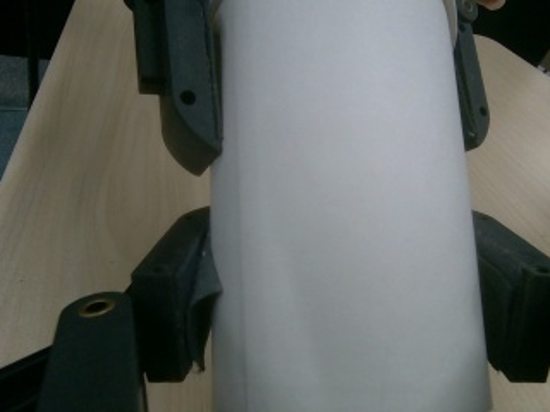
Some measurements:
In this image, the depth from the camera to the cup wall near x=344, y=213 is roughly 6 cm.
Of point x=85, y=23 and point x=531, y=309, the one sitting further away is point x=85, y=23.
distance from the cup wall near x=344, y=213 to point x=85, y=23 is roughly 37 cm
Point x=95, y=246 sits 17 cm from the camera.
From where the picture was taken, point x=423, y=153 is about 6 cm away.
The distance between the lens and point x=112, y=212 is 19 cm.
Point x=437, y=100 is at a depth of 6 cm.
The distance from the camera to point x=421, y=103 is 6 cm.
